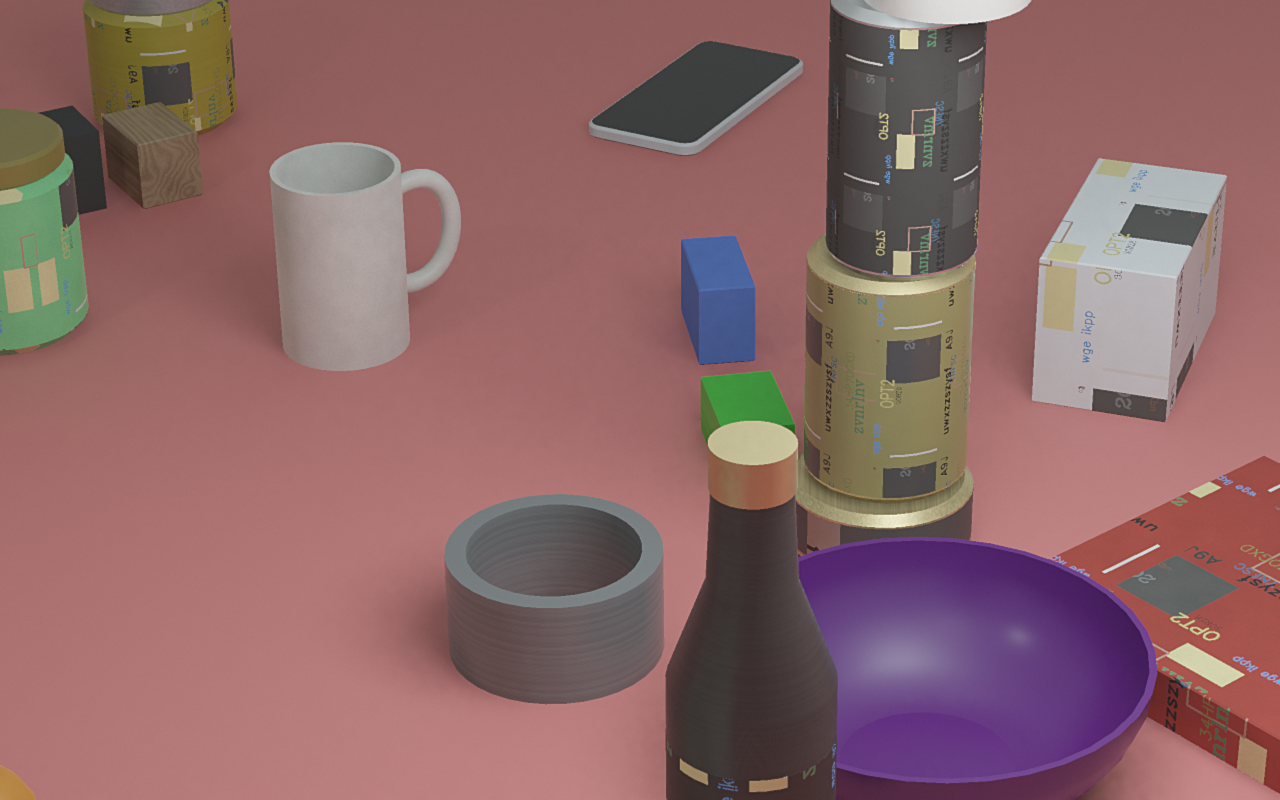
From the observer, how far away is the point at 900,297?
1316 millimetres

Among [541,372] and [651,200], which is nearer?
[541,372]

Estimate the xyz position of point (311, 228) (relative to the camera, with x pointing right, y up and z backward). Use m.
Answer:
(-0.164, 0.085, -1.526)

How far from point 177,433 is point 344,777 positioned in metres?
0.31

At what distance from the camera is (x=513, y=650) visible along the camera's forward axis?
1.29 metres

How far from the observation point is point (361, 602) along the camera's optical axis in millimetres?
1368

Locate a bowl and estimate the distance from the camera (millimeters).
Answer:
(975, 670), 1292 millimeters

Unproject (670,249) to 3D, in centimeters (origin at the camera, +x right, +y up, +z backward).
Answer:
(1.7, 8.3, -168.3)

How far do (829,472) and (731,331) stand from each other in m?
0.20

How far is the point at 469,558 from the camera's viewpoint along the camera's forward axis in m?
1.33

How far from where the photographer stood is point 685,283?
5.217ft

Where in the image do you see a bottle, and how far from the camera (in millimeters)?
(751,641), 1034 millimeters

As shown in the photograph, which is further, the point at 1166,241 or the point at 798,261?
the point at 798,261

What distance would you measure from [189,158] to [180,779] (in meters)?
0.57

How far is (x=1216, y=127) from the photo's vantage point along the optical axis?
1820mm

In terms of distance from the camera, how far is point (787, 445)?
3.340ft

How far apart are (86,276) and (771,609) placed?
2.398 ft

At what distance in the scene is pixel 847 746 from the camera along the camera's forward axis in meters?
1.26
